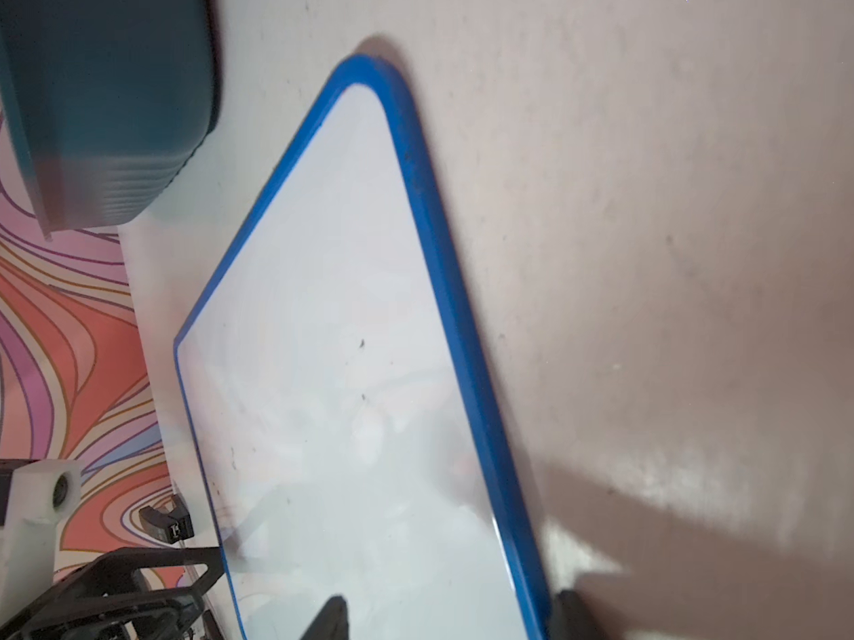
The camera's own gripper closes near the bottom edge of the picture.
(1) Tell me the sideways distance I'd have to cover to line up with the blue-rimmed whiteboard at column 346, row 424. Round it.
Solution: It comes to 4 centimeters to the left.
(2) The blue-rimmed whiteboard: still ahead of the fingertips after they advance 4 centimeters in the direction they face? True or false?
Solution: true
